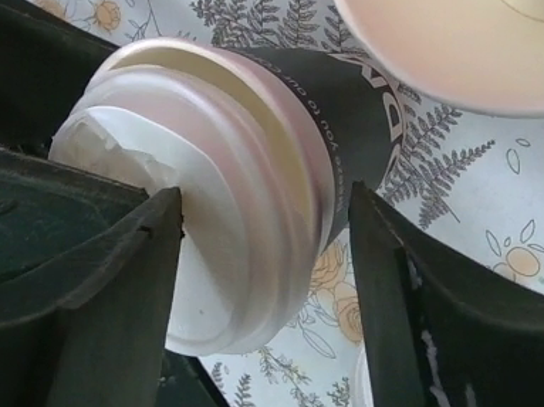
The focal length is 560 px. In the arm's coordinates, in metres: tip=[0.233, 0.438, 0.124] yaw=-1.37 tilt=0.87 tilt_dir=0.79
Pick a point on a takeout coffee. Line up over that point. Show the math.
Takeout coffee: at (242, 192)
Spot straight below the gripper: (265, 198)
Offset right in the image ≈ 0.003 m
Offset up in the image ≈ 0.006 m
Image right, in the arm's axes = (cos(yaw), sin(yaw)) = (cos(-1.37), sin(-1.37)) = (0.199, -0.980)
Image up, in the arm's axes = (-sin(yaw), cos(yaw)) = (0.980, 0.199)
Move = offset right · image right + offset up · image up = 0.003 · (0.199, -0.980) + 0.006 · (0.980, 0.199) = (0.006, -0.002) m
Goal = tip + move = (0.233, 0.438) + (0.006, -0.002) = (0.239, 0.436) m
Length of the move = √(0.006² + (-0.002)²) = 0.006 m
Lined up to begin with (within 0.02 m)? 0.006 < 0.02, so yes
